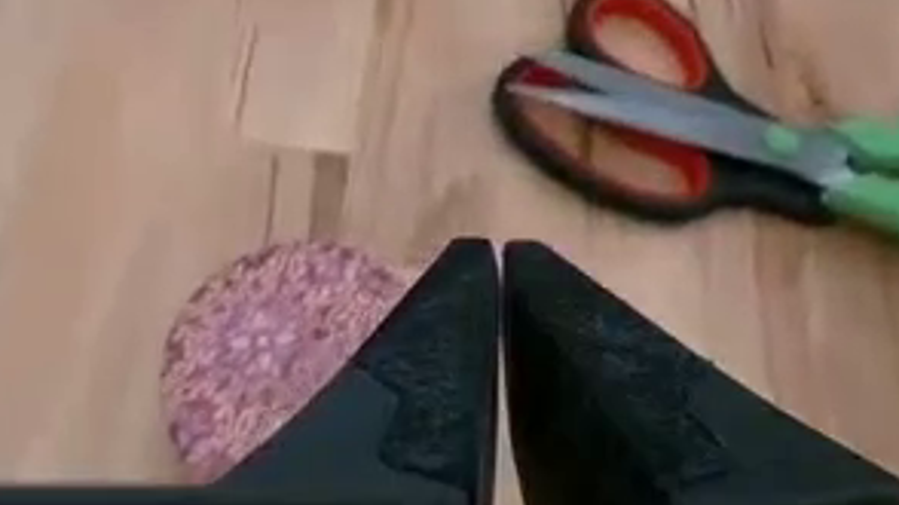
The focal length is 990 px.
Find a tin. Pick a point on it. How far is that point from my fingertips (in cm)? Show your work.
Where the fingertips would meet: at (506, 287), depth ≈ 11.0 cm
Tin: at (285, 356), depth ≈ 21.4 cm
Forward = object depth - fingertip depth = 21.4 - 11.0 = 10.4 cm
Right of the fingertips ≈ -3.8 cm
Down from the fingertips ≈ 3.3 cm
Straight-line distance = sqrt(forward^2 + right^2 + down^2) = sqrt(10.4^2 + (-3.8)^2 + 3.3^2) = 11.6 cm
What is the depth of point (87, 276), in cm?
25.9
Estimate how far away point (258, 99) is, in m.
0.292
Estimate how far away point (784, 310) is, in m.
0.278
